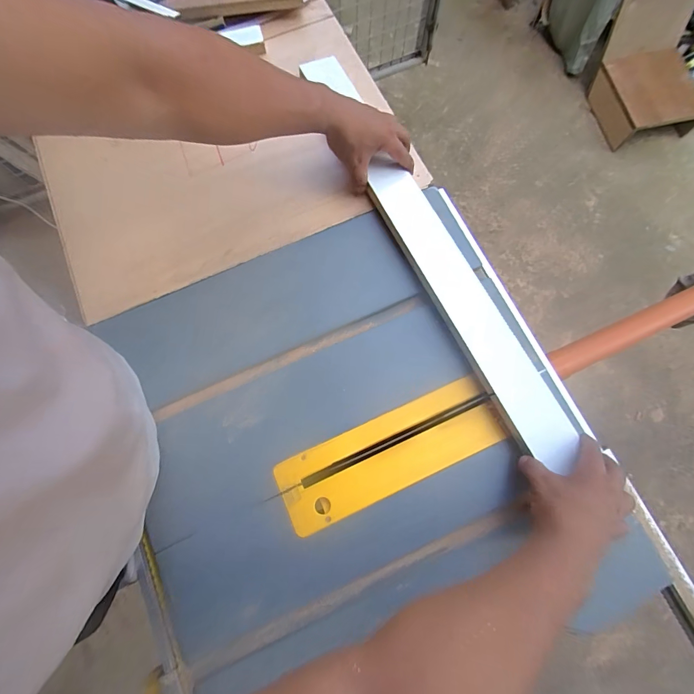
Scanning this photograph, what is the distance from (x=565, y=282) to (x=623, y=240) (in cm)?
31.5

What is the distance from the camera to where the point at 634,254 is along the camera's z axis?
1.496 meters

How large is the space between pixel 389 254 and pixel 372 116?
184mm

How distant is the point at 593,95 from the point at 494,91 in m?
0.422

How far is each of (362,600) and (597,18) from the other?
218.9 centimetres

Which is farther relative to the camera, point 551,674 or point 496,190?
point 496,190

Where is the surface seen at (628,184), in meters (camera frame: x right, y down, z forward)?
(1.206, -0.698, 1.556)

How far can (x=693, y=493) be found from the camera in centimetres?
129.8

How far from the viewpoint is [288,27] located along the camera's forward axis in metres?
0.682

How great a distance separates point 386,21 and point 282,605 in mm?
1882

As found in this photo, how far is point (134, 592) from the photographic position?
1150mm

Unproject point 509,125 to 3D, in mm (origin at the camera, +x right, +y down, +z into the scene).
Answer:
(741, -1011, 1658)

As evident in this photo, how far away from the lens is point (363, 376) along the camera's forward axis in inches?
20.28

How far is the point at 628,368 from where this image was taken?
1424 mm

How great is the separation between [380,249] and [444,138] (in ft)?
4.793

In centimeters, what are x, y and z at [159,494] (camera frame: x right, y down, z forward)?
(-24.3, 19.2, 47.2)

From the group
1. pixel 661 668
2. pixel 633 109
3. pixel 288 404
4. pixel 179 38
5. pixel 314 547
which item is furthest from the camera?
pixel 633 109

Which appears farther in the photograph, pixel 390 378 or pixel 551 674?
pixel 551 674

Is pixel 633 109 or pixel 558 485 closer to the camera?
pixel 558 485

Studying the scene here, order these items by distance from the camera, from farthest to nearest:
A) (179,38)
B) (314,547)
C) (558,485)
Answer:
1. (314,547)
2. (558,485)
3. (179,38)

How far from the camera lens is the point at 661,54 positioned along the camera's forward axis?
1438 millimetres

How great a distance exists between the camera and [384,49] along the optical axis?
1686 millimetres

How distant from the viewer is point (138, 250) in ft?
1.868
